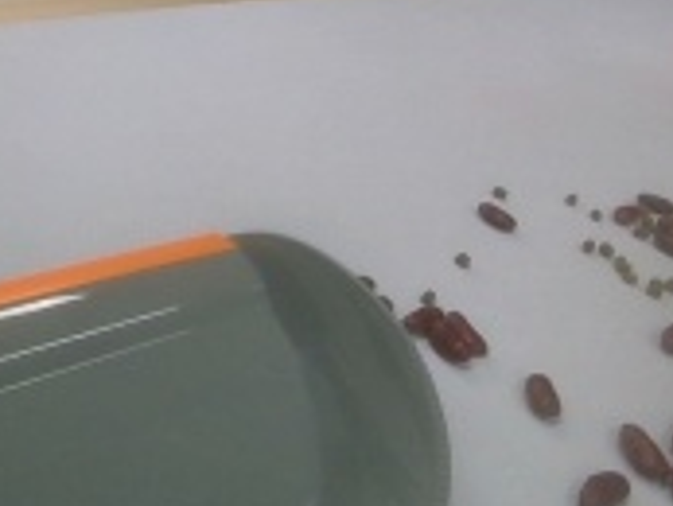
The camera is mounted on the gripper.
Any idea how far the spot at pixel column 293, row 87 is from the grey dustpan at column 153, row 437?
23 cm
Say whether the grey dustpan at column 153, row 437 is located less than 40 cm from the camera that shot this.
yes
Who's closer to the camera, the spot at pixel column 589, row 56 or the spot at pixel column 25, row 254?
the spot at pixel column 25, row 254
Find the real distance, not the image one, between the spot at pixel column 589, row 56 and the spot at pixel column 184, row 274.
35 cm
